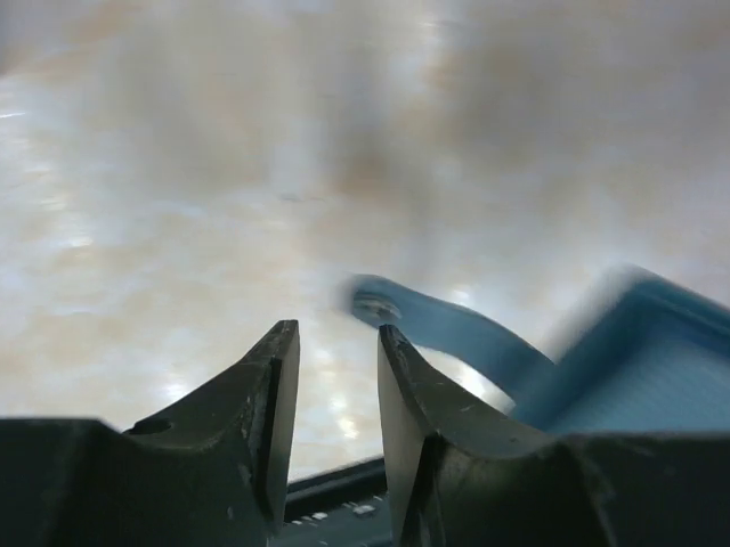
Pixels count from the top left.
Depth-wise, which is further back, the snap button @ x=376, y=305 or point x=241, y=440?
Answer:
That would be the snap button @ x=376, y=305.
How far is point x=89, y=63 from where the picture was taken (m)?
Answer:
Somewhere near 0.151 m.
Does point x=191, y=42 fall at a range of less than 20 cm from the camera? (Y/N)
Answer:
Y
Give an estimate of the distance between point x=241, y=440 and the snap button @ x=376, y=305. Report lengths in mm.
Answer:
Roughly 165 mm.
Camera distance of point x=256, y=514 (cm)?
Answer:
About 8.0 cm from the camera.
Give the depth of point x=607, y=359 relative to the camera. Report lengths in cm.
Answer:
11.3 cm or so.
